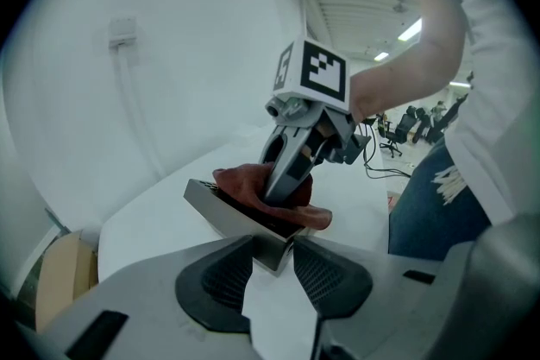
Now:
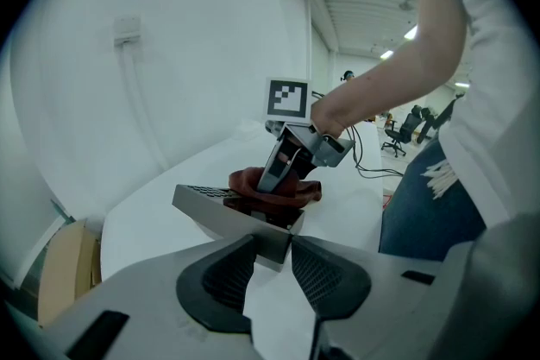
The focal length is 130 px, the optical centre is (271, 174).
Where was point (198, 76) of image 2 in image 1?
[195, 80]
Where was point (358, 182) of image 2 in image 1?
[364, 182]
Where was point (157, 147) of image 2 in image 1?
[154, 153]
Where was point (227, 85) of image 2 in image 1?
[224, 89]
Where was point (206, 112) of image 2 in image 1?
[204, 117]
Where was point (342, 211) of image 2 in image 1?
[348, 214]
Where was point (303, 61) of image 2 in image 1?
hidden
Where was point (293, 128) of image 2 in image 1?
moved
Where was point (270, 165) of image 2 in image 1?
moved
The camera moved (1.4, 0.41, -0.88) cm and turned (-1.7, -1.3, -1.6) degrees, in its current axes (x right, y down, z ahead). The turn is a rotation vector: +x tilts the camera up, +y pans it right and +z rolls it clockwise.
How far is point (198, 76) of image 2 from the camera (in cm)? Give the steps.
Same point in image 1: (195, 80)
Lens distortion: too large to triangulate
Depth ~ 40.6 cm
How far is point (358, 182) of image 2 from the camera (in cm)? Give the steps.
Same point in image 1: (364, 182)
Lens distortion: too large to triangulate
Depth ~ 29.4 cm
